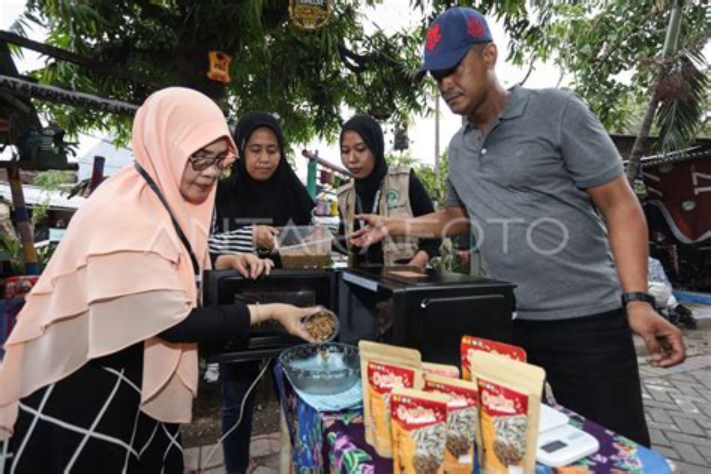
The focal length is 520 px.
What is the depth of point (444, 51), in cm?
125.3
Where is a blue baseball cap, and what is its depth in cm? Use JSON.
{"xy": [452, 38], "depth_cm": 124.5}
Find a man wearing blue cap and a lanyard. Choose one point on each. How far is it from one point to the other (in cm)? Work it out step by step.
Man wearing blue cap: pixel (546, 227), depth ~ 126.2 cm
Lanyard: pixel (174, 222), depth ~ 123.1 cm
Offset in the image plane ~ 89.0 cm
Depth offset = 126.2 - 123.1 = 3.1 cm
Total distance = sqrt(offset in the image plane**2 + depth offset**2) = sqrt(89.0**2 + 3.1**2) = 89.1 cm
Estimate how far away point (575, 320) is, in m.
1.25
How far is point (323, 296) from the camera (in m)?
1.34
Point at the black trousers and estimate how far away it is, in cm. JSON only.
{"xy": [590, 368], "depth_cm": 123.8}
